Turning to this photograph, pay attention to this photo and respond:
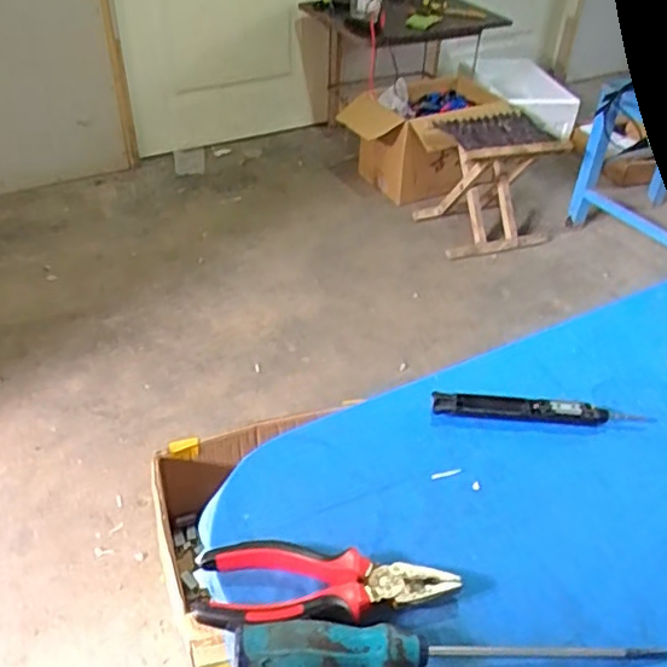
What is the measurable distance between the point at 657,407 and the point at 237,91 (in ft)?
6.551

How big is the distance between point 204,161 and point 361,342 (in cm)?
94.7

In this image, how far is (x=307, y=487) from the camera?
0.485m

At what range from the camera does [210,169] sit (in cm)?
212.6

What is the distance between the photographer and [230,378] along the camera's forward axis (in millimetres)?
1450

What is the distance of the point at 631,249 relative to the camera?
1930 mm

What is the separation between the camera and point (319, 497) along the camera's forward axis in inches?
18.84

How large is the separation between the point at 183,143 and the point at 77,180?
1.277 feet

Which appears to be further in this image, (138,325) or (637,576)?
(138,325)

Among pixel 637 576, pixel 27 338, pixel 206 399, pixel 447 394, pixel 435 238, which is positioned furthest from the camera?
pixel 435 238

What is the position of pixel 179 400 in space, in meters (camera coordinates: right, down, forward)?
(-0.320, 0.139, 1.407)

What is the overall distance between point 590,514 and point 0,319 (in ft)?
4.903

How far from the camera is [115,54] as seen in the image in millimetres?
1910

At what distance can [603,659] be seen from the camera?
0.393 meters

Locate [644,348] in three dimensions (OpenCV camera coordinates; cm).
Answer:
(28.2, 1.4, 61.4)

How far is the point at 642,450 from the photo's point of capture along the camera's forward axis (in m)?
0.521

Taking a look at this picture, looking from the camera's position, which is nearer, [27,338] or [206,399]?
[206,399]

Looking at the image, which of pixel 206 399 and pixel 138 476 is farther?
pixel 206 399

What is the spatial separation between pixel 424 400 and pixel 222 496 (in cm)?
17.6

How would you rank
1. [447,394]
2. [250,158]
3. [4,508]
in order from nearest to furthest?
[447,394] → [4,508] → [250,158]

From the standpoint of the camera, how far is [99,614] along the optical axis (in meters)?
1.069

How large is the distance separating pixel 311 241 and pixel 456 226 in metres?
0.412

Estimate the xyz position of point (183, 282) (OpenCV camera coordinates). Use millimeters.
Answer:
(-379, -130, 1707)
